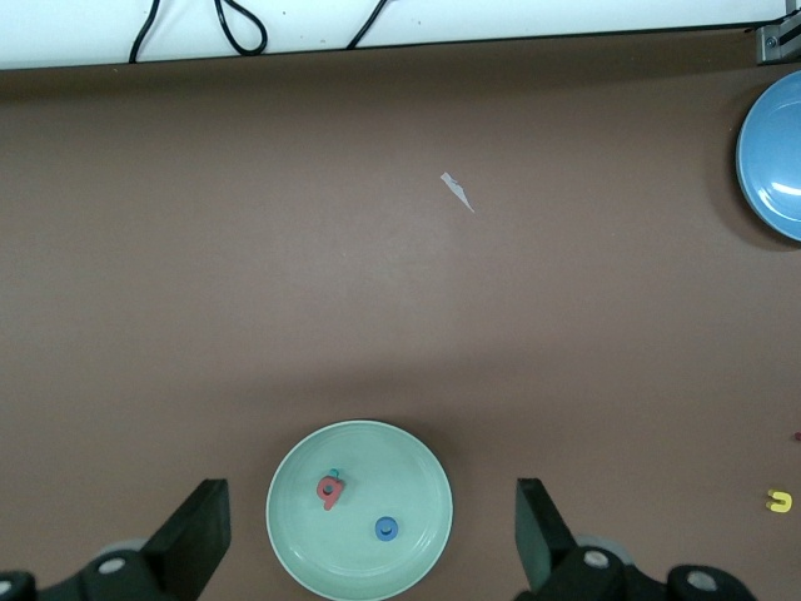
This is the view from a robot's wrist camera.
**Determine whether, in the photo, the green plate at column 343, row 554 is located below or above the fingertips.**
below

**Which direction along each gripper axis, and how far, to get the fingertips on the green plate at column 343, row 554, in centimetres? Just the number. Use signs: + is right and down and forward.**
(-5.8, 24.5, 35.2)

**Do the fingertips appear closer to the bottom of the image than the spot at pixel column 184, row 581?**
no

